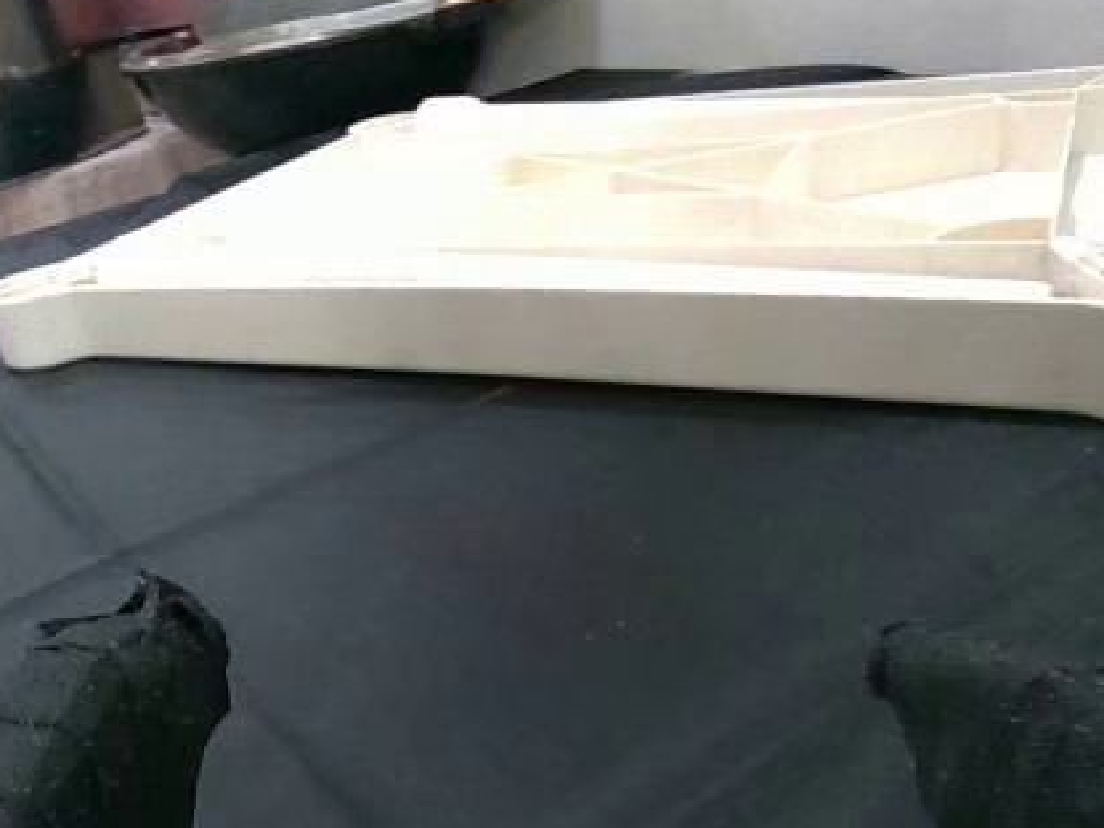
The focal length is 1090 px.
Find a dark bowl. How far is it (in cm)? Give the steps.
Location: (253, 99)
Endpoints: (157, 103), (476, 64)
Size in the image = sqrt((476 - 157)**2 + (103 - 64)**2) = 321 px
Real size ~ 26.6 cm
Depth = focal length * real size / size in the image = 1090 * 26.6 / 321 = 90.3 cm
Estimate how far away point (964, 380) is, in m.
0.316
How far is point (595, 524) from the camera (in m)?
0.300
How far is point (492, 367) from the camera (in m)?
0.391
